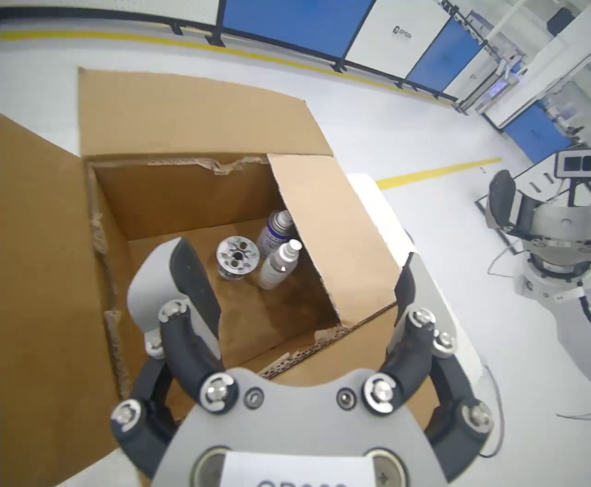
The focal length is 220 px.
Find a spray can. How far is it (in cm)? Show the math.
Pixel: (280, 264)
Edges: (270, 255), (289, 273)
Size in the image = √((289 - 270)² + (273 - 255)²) = 26 px
Actual size ≈ 3.6 cm
Distance from the camera = focal length × actual size / size in the image = 220 × 3.6 / 26 = 30.5 cm
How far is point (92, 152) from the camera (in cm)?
18.7
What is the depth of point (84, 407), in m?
0.116
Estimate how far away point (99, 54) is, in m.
1.179
